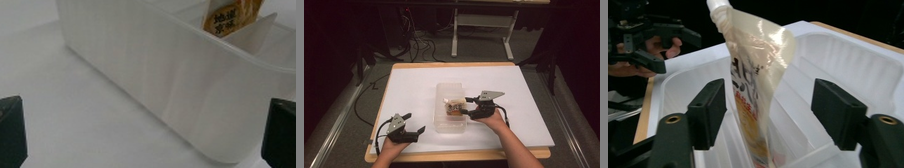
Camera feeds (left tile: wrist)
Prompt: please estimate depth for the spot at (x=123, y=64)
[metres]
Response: 0.221 m.

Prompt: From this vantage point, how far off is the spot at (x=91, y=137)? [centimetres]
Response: 20.1 cm.

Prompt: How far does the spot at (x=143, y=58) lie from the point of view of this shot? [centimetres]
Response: 19.9 cm.

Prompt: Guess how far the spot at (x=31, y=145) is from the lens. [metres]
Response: 0.189 m.

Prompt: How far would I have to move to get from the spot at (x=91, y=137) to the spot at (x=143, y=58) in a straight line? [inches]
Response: 2.8 in.

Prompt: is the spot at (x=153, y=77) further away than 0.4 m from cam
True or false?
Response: False.

